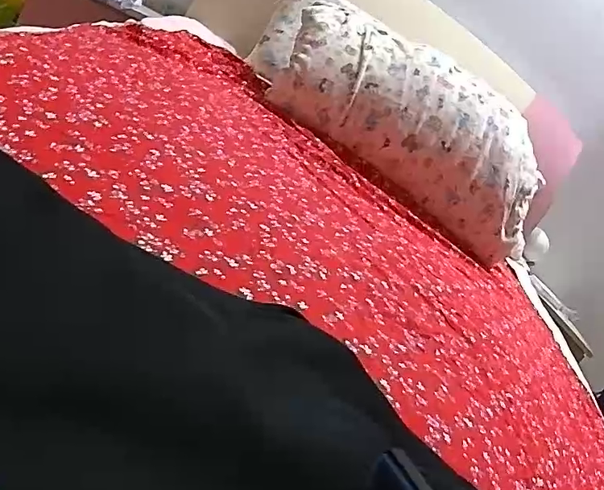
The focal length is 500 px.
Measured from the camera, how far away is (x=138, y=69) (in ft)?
2.353

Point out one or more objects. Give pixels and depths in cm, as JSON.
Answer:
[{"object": "red floral bedspread", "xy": [263, 175], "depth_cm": 64.9}]

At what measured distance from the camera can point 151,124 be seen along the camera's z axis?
540mm

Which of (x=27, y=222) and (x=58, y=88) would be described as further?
(x=58, y=88)

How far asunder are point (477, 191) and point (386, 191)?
22.6 cm

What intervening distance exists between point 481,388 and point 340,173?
523 mm

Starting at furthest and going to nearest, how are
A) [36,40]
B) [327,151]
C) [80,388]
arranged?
[327,151]
[36,40]
[80,388]

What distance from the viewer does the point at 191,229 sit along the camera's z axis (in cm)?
39.4

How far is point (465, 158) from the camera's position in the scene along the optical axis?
1.089 m

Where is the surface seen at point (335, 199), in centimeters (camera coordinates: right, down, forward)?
(5.5, -7.4, 79.6)

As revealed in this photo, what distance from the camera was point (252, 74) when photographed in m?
1.330

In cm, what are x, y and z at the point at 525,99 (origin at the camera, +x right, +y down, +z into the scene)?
(88.3, -57.6, 172.3)

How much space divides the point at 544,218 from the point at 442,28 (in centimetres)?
85.4

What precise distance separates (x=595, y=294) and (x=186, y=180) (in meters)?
2.160

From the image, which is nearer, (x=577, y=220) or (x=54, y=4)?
(x=54, y=4)

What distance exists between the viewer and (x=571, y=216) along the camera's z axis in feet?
6.280

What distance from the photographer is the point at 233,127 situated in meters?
0.764

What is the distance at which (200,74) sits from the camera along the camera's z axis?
38.81 inches
